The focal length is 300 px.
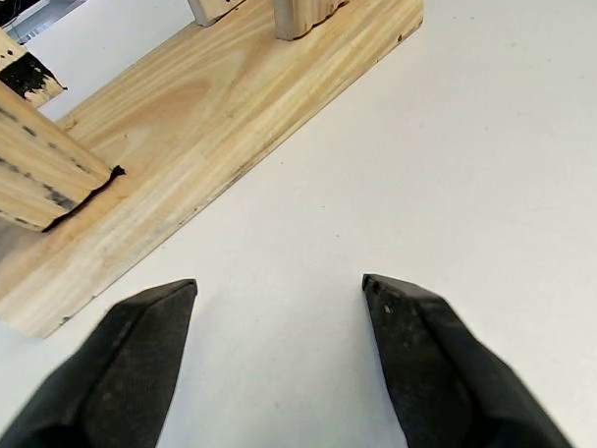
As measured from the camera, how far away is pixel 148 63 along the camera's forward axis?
23.5cm

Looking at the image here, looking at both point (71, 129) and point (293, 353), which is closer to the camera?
point (293, 353)

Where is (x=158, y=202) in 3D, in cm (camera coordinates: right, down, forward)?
(-6.6, -1.0, 13.9)

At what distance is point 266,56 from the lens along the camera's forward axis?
0.581 feet

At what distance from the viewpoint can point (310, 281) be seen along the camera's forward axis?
0.363ft

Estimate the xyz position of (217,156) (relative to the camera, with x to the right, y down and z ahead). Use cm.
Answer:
(-4.0, -3.3, 14.9)

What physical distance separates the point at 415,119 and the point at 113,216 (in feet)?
0.47

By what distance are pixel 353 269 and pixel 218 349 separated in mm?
57

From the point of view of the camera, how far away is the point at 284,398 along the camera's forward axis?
88 mm

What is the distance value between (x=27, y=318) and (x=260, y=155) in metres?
0.13

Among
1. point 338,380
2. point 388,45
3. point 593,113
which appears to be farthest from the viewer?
point 388,45

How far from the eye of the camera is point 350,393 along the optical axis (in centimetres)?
8.4

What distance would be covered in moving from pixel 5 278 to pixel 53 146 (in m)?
0.06

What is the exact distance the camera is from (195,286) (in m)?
0.10

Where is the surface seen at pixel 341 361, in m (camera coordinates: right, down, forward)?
(0.013, 0.043, 0.090)

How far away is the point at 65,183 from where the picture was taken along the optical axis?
5.16 inches

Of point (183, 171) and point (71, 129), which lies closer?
point (183, 171)

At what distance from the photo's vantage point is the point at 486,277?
97mm

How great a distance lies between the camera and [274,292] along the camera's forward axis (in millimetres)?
112

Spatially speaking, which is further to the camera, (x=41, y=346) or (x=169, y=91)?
(x=169, y=91)

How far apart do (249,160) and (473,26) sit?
140 mm

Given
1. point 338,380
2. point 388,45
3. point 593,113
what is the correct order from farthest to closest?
point 388,45 → point 593,113 → point 338,380

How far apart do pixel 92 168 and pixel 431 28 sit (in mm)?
196
